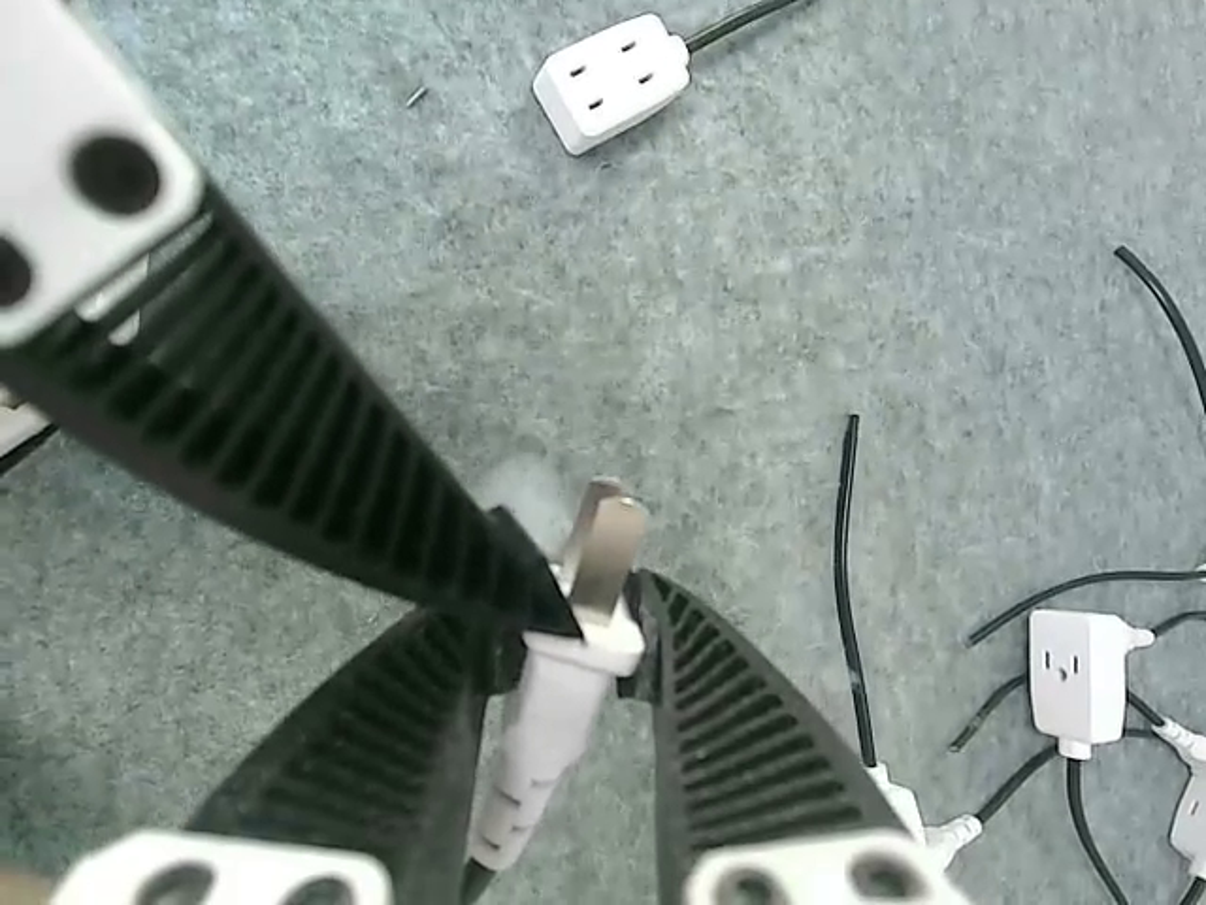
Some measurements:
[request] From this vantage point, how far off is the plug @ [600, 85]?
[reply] about 301 millimeters
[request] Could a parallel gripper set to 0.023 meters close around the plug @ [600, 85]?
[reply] no
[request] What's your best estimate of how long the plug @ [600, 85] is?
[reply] about 58 millimeters
